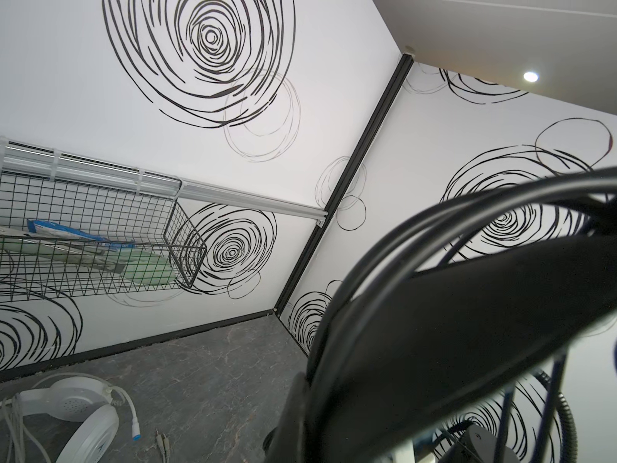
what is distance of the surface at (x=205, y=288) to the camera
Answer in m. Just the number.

0.767

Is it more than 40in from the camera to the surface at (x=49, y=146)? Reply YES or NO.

NO

